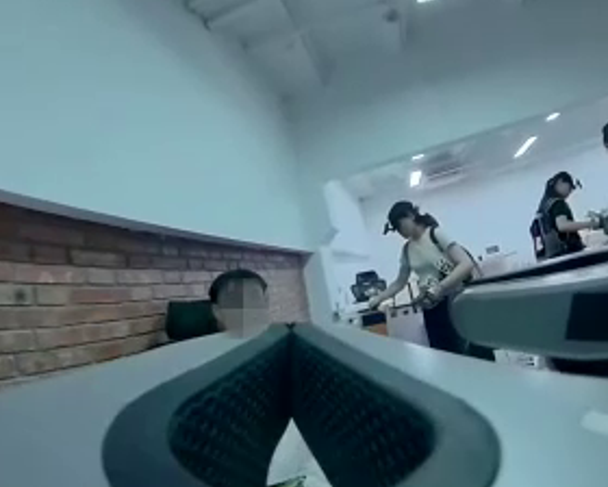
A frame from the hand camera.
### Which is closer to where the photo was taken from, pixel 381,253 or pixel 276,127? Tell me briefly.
It's pixel 276,127.

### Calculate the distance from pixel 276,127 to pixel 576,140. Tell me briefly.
It comes to 5.92 m.

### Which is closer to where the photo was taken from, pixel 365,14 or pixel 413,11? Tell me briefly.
Pixel 365,14 is nearer.

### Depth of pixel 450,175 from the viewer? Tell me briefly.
Depth: 5.96 m.

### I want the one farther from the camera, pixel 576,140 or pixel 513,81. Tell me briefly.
Pixel 576,140, by depth.

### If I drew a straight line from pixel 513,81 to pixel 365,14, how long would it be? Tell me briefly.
My estimate is 1.71 m.

